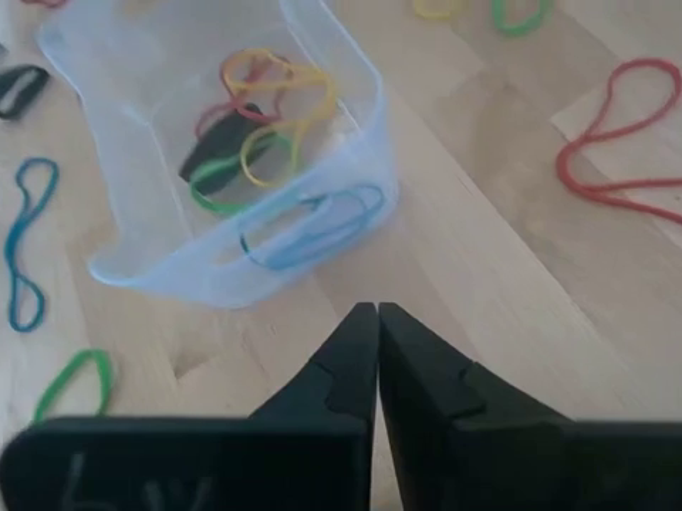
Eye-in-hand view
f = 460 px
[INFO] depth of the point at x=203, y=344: 24.7 cm
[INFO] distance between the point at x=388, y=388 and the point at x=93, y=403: 22.7 cm
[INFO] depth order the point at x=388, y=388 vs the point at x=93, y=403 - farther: The point at x=93, y=403
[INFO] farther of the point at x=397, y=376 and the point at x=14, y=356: The point at x=14, y=356
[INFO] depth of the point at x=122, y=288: 27.7 cm
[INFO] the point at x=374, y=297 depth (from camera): 22.7 cm
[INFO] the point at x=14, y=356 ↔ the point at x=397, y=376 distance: 29.7 cm
